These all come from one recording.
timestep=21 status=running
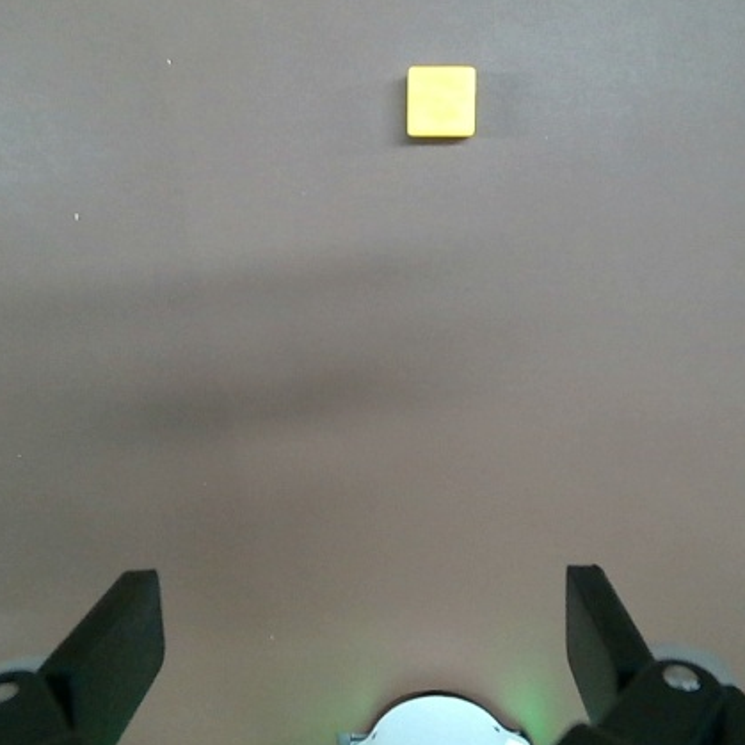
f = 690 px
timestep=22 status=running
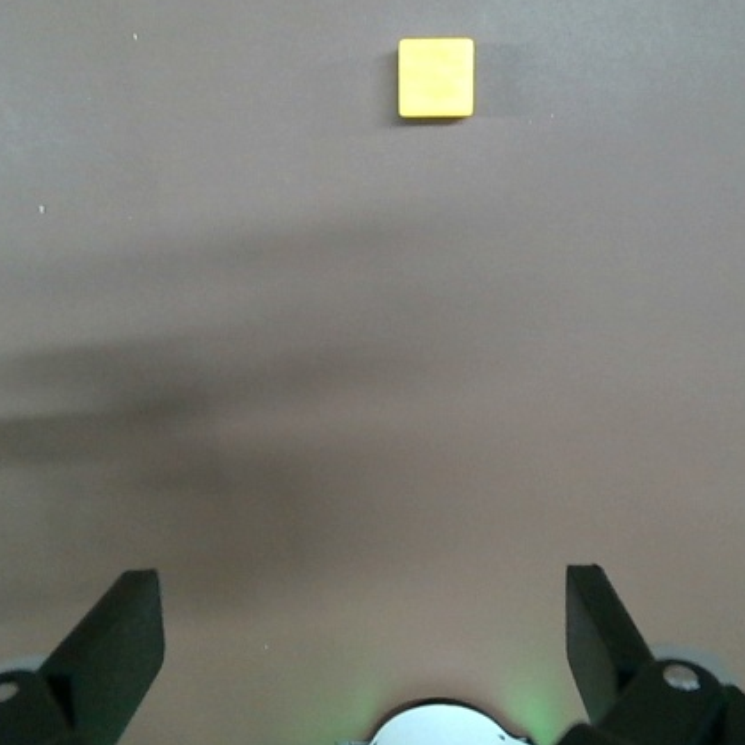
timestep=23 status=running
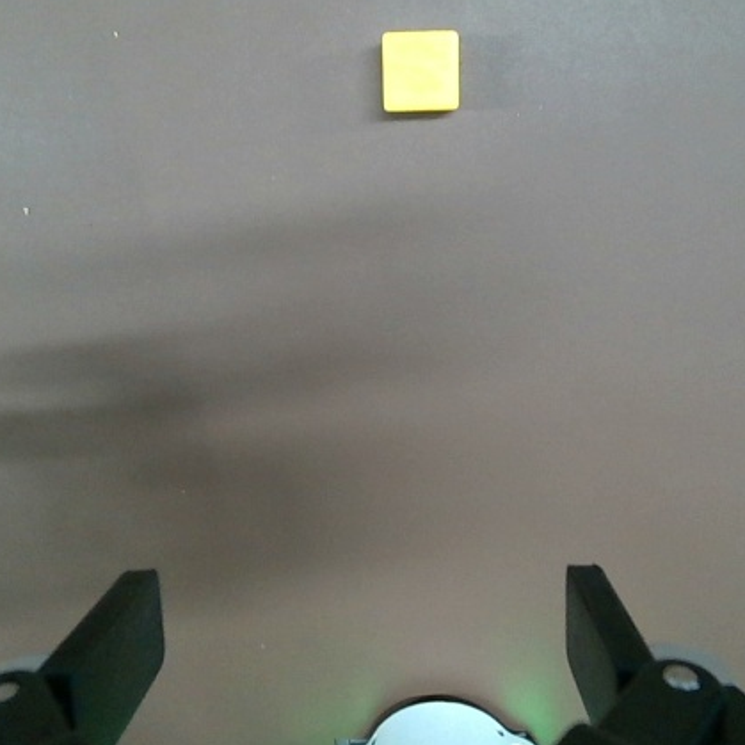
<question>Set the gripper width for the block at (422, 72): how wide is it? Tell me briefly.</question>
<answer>2.1 inches, roughly.</answer>
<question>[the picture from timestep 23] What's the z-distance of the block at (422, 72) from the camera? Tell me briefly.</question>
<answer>Looks like 17.8 inches.</answer>
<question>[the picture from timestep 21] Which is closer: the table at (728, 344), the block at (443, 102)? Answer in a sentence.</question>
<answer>I'd say the block.</answer>
